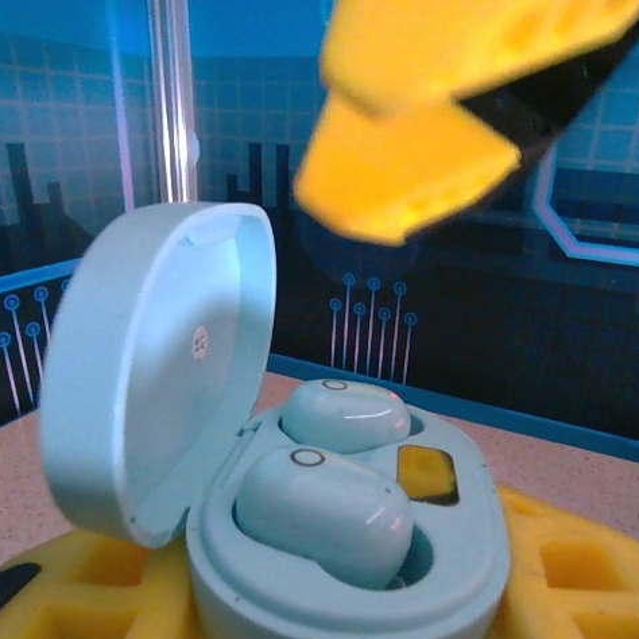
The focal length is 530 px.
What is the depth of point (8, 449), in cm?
53.5
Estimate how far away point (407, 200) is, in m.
0.13
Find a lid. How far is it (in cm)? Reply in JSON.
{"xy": [155, 405], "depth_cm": 7.3}
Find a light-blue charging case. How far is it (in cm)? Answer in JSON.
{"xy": [194, 340], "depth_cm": 8.1}
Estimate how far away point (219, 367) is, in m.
0.09
